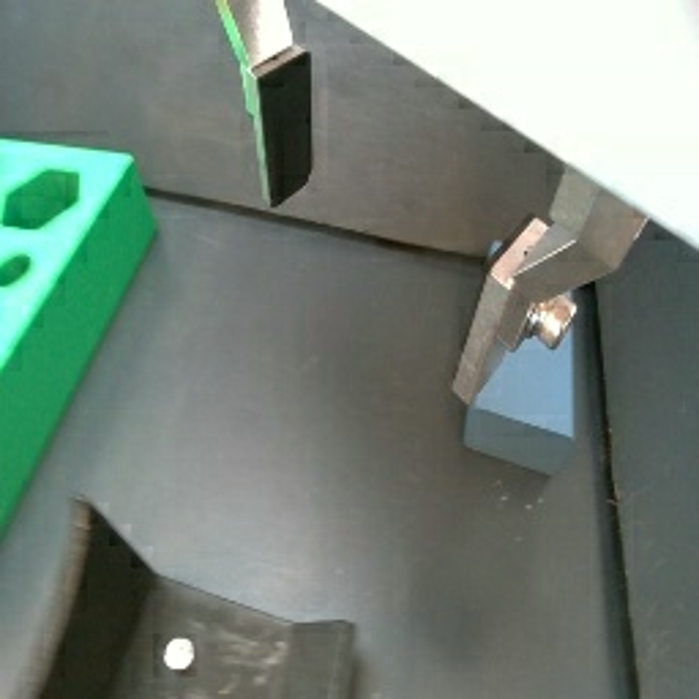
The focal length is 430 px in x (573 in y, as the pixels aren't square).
### Depth to pixel x=410, y=359, please. Answer in centimetres. Format: JSON
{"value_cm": 27}

### Could you work out the distance between pixel x=113, y=457 and pixel x=602, y=487? Answer in centimetres. Format: JSON
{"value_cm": 27}

### Distance of pixel x=113, y=457 from the lens? Answer in centimetres. Format: JSON
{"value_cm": 25}

### Work out how far pixel x=525, y=487 is from pixel x=555, y=274. Answer in centimetres. Format: JSON
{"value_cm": 16}

### Depth reading at pixel x=525, y=487? Answer in centimetres. Format: JSON
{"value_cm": 23}

### What's the z-distance of pixel x=555, y=274 from the camera? Answer in centimetres. Format: JSON
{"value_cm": 10}

### From where this photo was taken, how far away is pixel x=495, y=615? Answer in centimetres. Format: JSON
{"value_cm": 20}

### For pixel x=170, y=129 and pixel x=602, y=487, which is farther from the camera? Format: JSON
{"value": "pixel x=170, y=129"}

